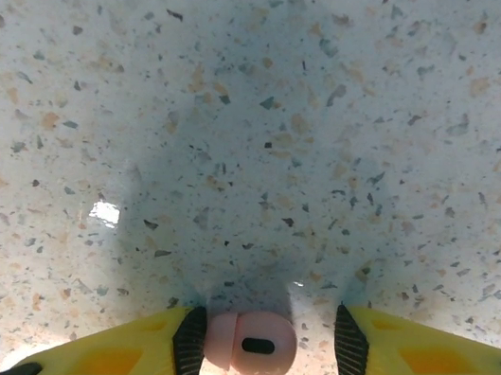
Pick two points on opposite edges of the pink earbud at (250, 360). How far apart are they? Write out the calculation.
Real span ≈ 2.0 cm
Edge pixels: (209, 360), (293, 360)
Span in the image = 293 - 209 = 84 px
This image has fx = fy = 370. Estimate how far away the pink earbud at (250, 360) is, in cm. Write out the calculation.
Depth = focal length * real span / span in the image = 370 * 2.0 / 84 = 8.8 cm
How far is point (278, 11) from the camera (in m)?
0.07
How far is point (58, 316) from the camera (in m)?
0.09
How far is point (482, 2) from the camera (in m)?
0.07
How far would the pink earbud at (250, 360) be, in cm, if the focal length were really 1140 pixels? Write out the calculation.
Depth = focal length * real span / span in the image = 1140 * 2.0 / 84 = 27.1 cm
